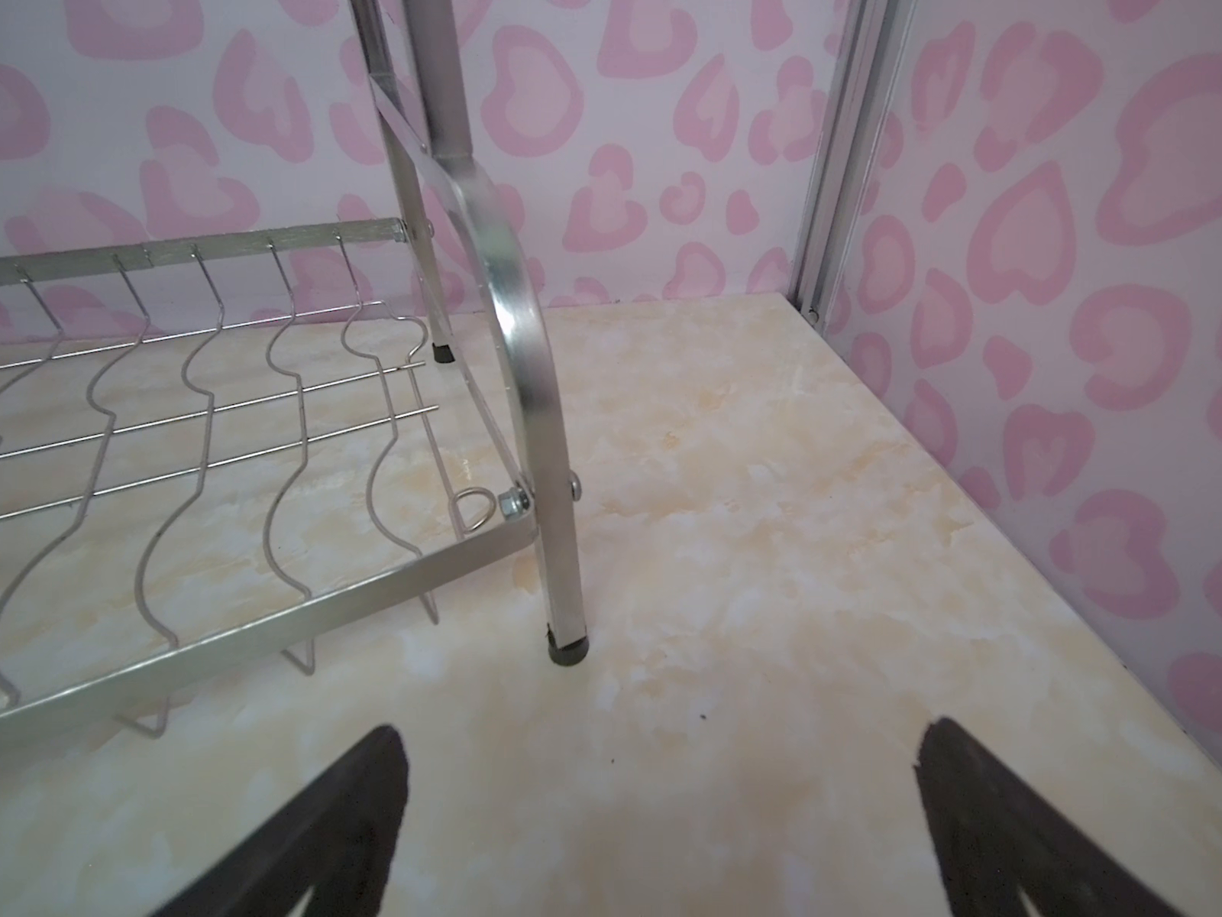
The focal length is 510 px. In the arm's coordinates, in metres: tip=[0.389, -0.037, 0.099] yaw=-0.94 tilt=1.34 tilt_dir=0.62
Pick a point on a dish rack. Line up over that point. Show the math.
Dish rack: pixel (100, 447)
Going straight down, the gripper lands at: (642, 892)
Gap right in the picture ≈ -0.291 m
Gap up in the picture ≈ 0.176 m
Picture right, in the arm's axes = (cos(yaw), sin(yaw)) = (cos(-0.94), sin(-0.94)) = (0.590, -0.808)
Picture up, in the arm's axes = (-sin(yaw), cos(yaw)) = (0.808, 0.590)
Move = gap right · picture right + gap up · picture up = -0.291 · (0.590, -0.808) + 0.176 · (0.808, 0.590) = (-0.029, 0.339) m
Target = tip + move = (0.389, -0.037) + (-0.029, 0.339) = (0.360, 0.302) m
Length of the move = √((-0.029)² + 0.339²) = 0.340 m
Lined up before moving (within 0.02 m)? 0.340 ≥ 0.02, so no
